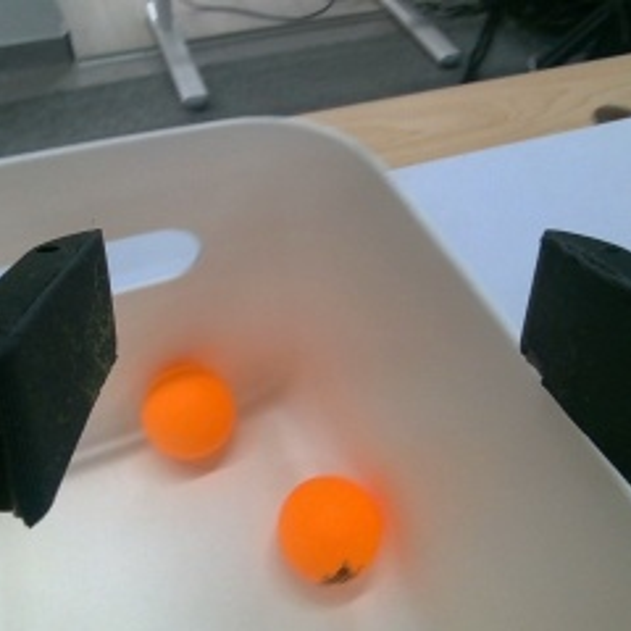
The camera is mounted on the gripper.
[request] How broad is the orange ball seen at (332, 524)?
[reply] 40 mm
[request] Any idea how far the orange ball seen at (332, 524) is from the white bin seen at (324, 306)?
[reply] 82 mm
